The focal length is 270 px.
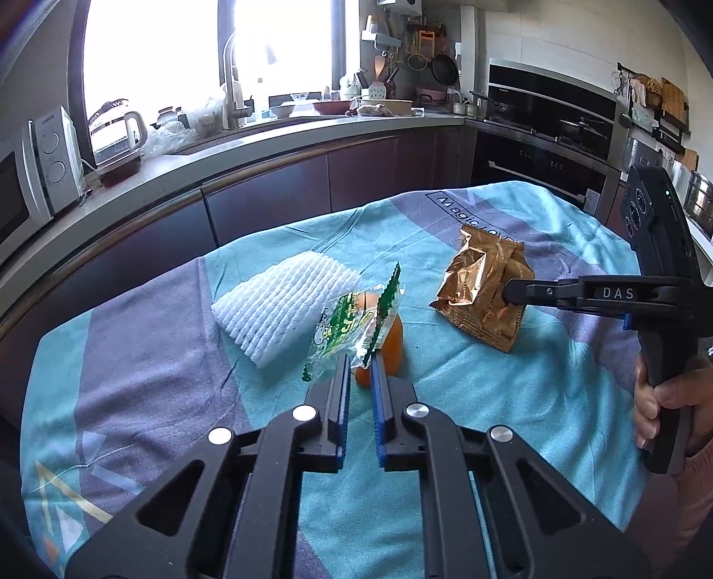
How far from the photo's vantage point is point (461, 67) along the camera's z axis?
1.330m

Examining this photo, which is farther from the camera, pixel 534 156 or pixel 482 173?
pixel 482 173

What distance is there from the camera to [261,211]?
0.556 m

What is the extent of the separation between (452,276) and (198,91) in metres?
1.208

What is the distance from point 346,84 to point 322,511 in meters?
1.690

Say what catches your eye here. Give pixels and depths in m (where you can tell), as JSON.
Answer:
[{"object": "glass kettle", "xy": [118, 128]}, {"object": "kitchen counter", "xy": [276, 141], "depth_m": 0.507}, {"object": "tap", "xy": [231, 80], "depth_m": 0.701}, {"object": "white ribbed foam sheet", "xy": [284, 307], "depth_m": 0.198}, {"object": "gold foil snack bag", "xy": [482, 289], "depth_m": 0.195}]

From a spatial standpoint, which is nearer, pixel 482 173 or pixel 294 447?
pixel 294 447

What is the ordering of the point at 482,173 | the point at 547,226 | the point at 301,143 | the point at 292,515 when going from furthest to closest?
1. the point at 482,173
2. the point at 301,143
3. the point at 547,226
4. the point at 292,515

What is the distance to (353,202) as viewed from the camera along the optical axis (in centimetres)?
78.7

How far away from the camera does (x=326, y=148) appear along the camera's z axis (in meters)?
0.628

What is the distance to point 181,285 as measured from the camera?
242 mm

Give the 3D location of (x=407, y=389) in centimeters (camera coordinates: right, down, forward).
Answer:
(1.8, 3.7, 9.5)

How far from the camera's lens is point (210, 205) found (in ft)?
1.497

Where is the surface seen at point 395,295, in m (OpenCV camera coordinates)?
(0.019, 0.003, 0.142)

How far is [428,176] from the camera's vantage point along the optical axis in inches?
43.77

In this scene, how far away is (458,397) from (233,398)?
0.148 m

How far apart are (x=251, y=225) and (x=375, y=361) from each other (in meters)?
0.526

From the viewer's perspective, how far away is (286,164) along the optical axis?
0.555 m
